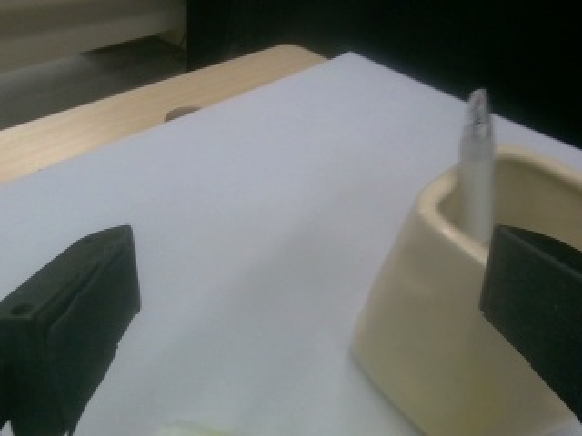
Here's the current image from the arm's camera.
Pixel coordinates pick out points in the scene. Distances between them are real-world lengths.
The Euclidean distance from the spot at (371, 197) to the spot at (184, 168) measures 14.7 centimeters.
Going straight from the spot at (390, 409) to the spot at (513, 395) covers 7.2 centimeters.
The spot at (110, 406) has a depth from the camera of 17.4 centimeters.
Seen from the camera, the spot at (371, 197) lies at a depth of 31.0 centimeters.
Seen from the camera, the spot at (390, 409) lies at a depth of 19.4 centimeters.
